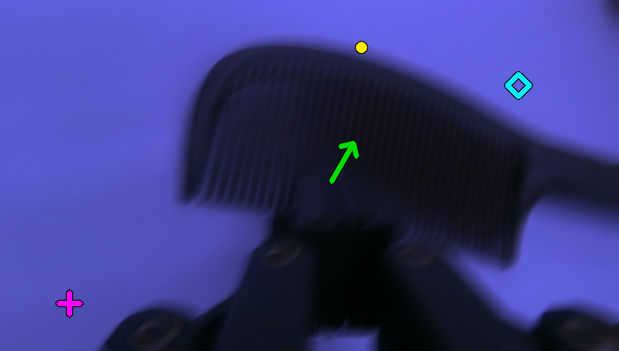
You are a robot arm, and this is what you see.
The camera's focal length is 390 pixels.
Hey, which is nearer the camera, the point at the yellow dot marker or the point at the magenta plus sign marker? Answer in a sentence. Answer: The point at the magenta plus sign marker is closer.
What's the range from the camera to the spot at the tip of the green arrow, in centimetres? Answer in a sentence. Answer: The camera is 11.6 centimetres from the spot at the tip of the green arrow.
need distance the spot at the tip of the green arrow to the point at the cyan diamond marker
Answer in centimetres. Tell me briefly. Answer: About 8.8 centimetres.
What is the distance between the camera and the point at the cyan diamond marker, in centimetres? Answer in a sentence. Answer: The point at the cyan diamond marker sits about 16.2 centimetres away.
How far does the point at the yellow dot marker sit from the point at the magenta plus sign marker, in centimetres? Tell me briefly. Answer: Looks like 11.7 centimetres.
